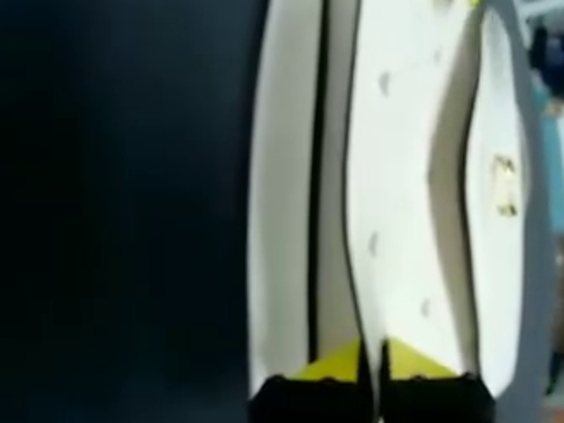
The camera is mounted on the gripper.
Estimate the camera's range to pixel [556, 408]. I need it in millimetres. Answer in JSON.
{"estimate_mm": 2227}
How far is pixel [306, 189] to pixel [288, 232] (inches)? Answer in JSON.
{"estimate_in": 0.7}
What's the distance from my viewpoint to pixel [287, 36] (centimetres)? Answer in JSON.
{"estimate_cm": 13.9}
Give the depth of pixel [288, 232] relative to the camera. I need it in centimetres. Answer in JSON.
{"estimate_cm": 13.7}
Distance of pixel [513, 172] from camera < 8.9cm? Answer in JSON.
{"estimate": false}
